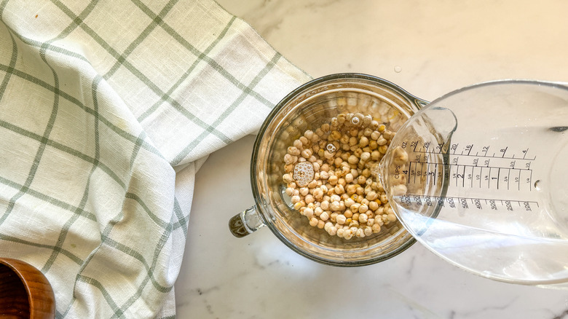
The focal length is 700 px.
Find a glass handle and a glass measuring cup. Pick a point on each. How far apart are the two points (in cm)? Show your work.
Glass handle: pixel (245, 222), depth ≈ 55.8 cm
Glass measuring cup: pixel (273, 165), depth ≈ 59.0 cm
Offset across the image ≈ 5.0 cm
Depth offset = 59.0 − 55.8 = 3.2 cm
Total distance = √(offset across the image² + depth offset²) = √(5.0² + 3.2²) = 5.9 cm
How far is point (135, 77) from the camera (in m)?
0.60
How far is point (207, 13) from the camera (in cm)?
60.4
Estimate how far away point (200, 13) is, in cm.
60.2
